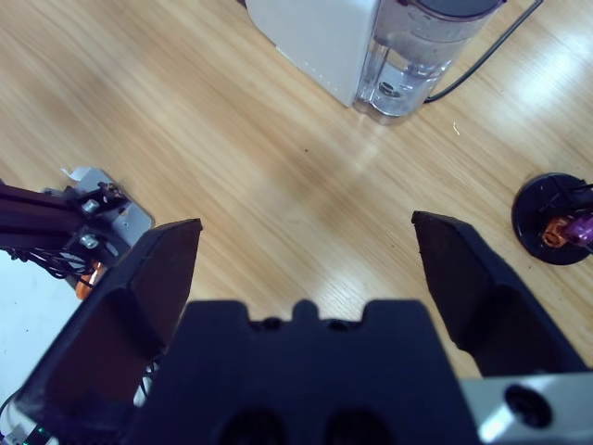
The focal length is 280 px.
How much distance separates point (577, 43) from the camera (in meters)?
0.344

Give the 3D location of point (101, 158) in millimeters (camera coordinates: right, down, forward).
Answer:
(-265, -100, 358)

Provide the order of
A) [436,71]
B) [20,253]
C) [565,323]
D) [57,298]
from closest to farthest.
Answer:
1. [436,71]
2. [20,253]
3. [565,323]
4. [57,298]

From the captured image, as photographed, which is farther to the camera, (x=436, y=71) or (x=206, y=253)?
(x=206, y=253)

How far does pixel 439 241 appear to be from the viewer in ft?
0.324

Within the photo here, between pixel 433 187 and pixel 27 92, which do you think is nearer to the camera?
pixel 433 187

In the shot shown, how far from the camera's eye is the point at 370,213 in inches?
13.40

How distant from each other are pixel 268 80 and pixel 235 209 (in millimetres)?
174

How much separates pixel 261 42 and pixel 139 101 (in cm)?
17.9

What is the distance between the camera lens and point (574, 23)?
0.345 metres

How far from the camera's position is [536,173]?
0.336 metres

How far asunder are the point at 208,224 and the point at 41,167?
246mm

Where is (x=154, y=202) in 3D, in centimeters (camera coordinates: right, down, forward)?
(-19.1, -4.2, 35.1)

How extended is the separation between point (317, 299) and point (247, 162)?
19.3cm

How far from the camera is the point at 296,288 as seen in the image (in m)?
0.337

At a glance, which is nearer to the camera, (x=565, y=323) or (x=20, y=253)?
(x=20, y=253)

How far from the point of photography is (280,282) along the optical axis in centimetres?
33.8

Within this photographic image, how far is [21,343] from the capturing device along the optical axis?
0.349 m

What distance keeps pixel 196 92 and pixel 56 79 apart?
20.4 centimetres

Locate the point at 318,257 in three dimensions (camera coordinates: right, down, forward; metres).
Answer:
(0.017, 0.027, 0.339)

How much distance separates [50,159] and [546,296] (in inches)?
25.79

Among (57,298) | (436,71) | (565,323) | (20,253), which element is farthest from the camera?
(57,298)

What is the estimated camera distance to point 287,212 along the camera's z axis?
1.128 ft
